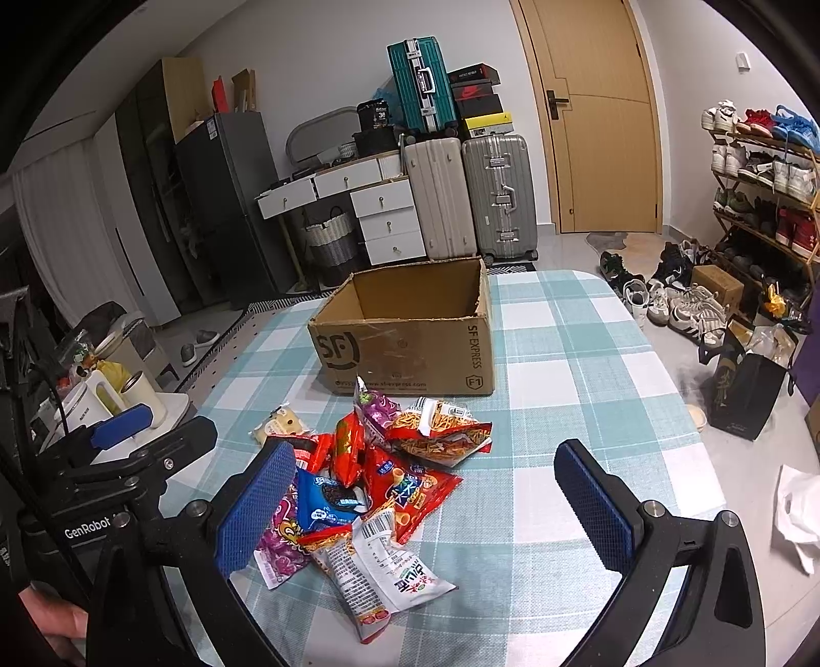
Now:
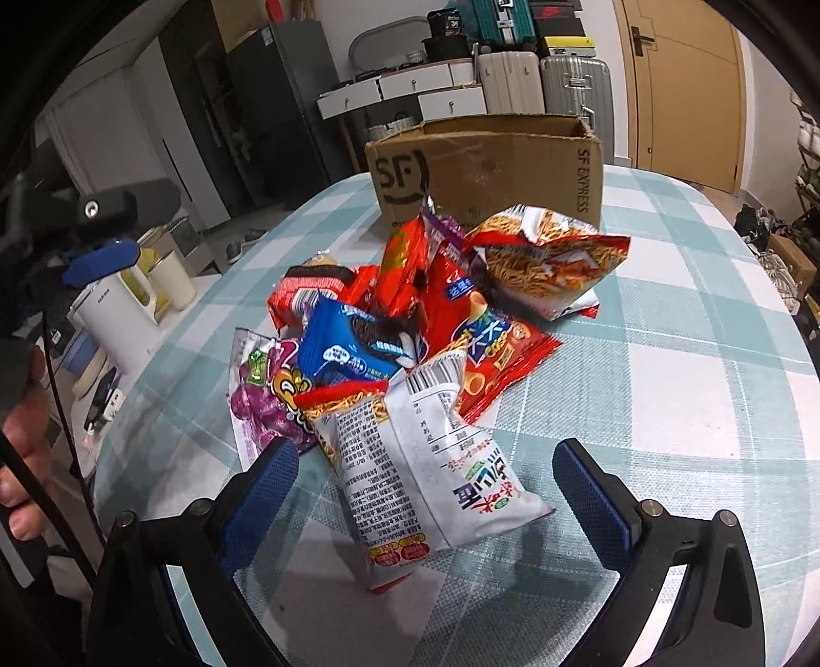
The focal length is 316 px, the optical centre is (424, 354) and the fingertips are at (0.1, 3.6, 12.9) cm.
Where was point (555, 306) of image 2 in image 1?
[451, 462]
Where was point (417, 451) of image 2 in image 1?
[373, 567]
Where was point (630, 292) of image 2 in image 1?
[519, 423]
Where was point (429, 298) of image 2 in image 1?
[368, 471]
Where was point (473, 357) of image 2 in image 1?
[400, 504]
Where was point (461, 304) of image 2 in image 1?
[387, 477]
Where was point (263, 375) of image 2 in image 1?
[268, 521]
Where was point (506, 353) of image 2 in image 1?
[420, 499]
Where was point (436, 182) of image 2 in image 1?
[365, 355]
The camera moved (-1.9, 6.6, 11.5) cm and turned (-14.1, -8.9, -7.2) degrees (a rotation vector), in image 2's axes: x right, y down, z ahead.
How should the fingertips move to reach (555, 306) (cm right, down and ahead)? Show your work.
Match in image 1: (451, 462)
Lens distortion: too large to triangulate
Depth by eye ≈ 18.5 cm
Right of the camera ≈ 8.2 cm
Down from the camera ≈ -3.0 cm
Offset = (right, down, depth) − fingertips = (8.2, -3.0, 18.5) − (0.1, 3.6, 12.9) = (8.1, -6.6, 5.6) cm
Between the fingers? no
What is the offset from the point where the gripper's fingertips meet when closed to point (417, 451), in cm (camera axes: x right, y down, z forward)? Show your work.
Match in image 1: (373, 567)
Lens distortion: too large to triangulate
Depth by eye ≈ 11.9 cm
Right of the camera ≈ -0.3 cm
Down from the camera ≈ 3.8 cm
Offset = (right, down, depth) − fingertips = (-0.3, 3.8, 11.9) − (0.1, 3.6, 12.9) = (-0.4, 0.2, -1.0) cm
Between the fingers? yes
